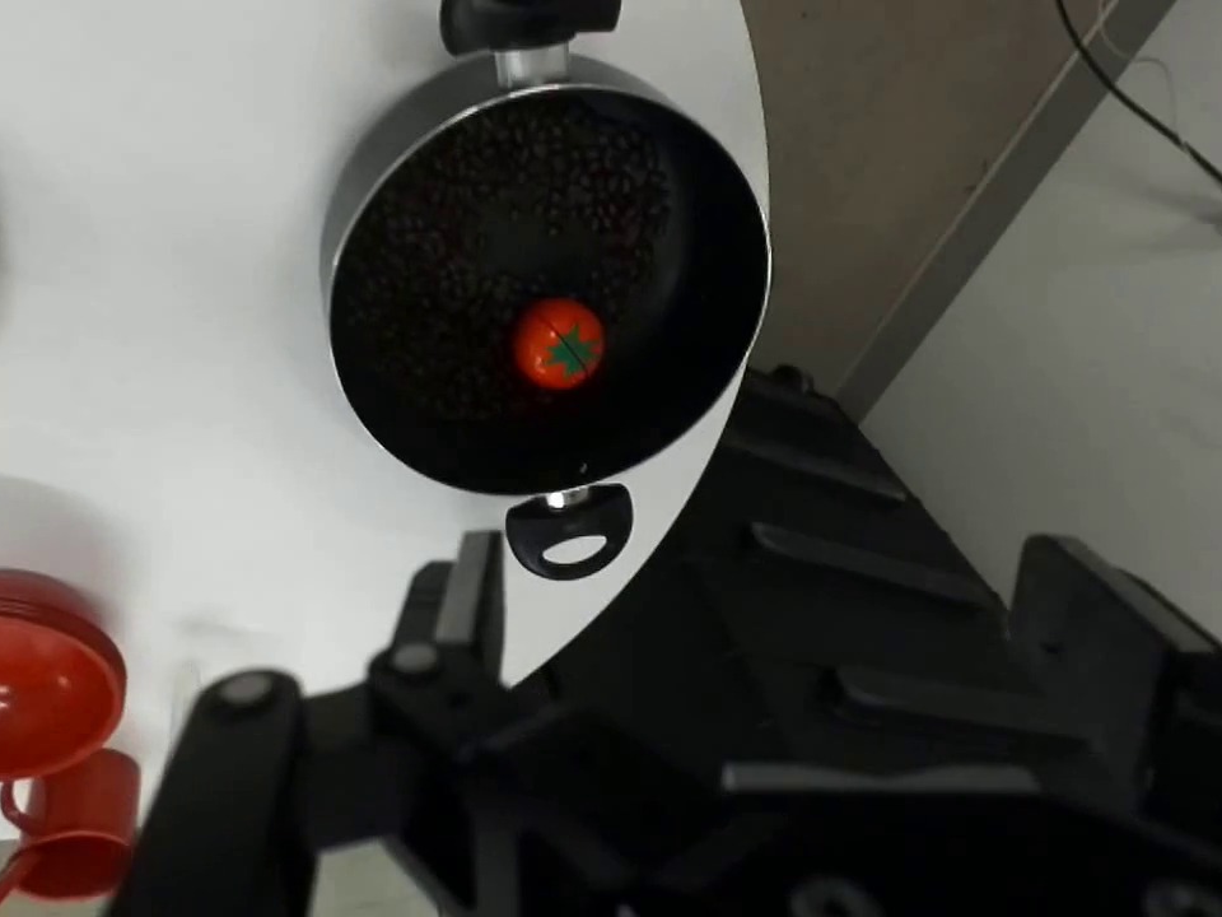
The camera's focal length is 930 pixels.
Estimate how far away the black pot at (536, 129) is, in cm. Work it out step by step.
True span ≈ 27.4 cm
Edge pixels: (360, 145), (726, 385)
Span in pixels = √((726 − 360)² + (385 − 145)²) = 438 px
Distance = focal length × true span ÷ span in pixels = 930 × 27.4 ÷ 438 = 58.2 cm
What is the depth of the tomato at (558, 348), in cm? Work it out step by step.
True span ≈ 5.9 cm
Edge pixels: (558, 298), (558, 389)
Span in pixels = 389 − 298 = 91 px
Distance = focal length × true span ÷ span in pixels = 930 × 5.9 ÷ 91 = 60.3 cm
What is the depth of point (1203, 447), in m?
1.112
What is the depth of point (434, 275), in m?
0.573
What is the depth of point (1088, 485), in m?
1.250
